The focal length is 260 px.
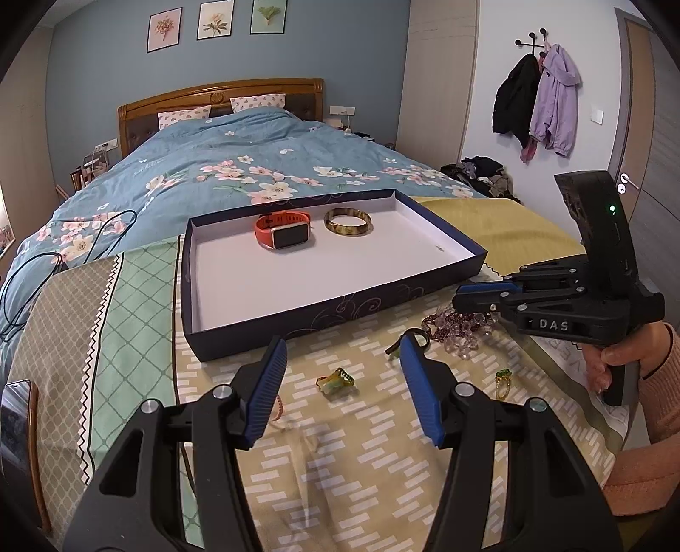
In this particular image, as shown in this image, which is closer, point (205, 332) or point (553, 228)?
point (205, 332)

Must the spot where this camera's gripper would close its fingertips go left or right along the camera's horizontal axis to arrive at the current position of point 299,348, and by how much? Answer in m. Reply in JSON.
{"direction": "left", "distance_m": 0.032}

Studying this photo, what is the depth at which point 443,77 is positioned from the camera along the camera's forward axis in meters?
1.662

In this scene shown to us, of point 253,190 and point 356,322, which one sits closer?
point 356,322

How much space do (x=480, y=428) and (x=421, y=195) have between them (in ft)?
2.374

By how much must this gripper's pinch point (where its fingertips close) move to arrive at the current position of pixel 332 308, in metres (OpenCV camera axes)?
(-0.007, -0.010, 0.060)

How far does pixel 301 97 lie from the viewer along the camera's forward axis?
182.7 centimetres

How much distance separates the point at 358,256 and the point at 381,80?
8.597 feet

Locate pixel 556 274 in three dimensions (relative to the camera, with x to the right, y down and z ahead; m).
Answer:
(0.177, 0.001, 0.163)

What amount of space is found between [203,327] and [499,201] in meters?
0.605

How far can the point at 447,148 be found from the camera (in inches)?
76.08

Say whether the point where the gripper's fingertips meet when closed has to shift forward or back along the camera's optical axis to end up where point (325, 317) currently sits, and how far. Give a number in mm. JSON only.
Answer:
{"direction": "forward", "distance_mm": 63}

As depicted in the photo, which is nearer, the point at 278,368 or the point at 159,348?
the point at 278,368

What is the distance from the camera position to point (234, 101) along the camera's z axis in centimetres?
159.2

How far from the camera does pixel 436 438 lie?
0.064 metres

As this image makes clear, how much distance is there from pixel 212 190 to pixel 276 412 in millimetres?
529

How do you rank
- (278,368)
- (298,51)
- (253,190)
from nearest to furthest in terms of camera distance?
(278,368)
(253,190)
(298,51)

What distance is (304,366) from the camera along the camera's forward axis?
0.573 ft

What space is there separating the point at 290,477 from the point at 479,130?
7.128 ft

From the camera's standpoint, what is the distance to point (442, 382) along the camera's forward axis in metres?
0.082

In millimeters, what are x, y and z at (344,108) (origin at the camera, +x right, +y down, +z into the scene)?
(19, -1561, 2130)

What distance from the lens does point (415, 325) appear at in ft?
0.698

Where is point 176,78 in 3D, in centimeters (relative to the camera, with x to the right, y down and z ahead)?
(-136.7, -160.2, 135.0)

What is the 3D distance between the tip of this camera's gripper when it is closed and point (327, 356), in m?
0.060

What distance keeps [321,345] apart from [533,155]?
5.981ft

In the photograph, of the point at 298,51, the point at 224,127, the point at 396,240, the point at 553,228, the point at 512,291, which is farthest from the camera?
the point at 298,51

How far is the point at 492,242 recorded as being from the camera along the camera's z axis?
13.61 inches
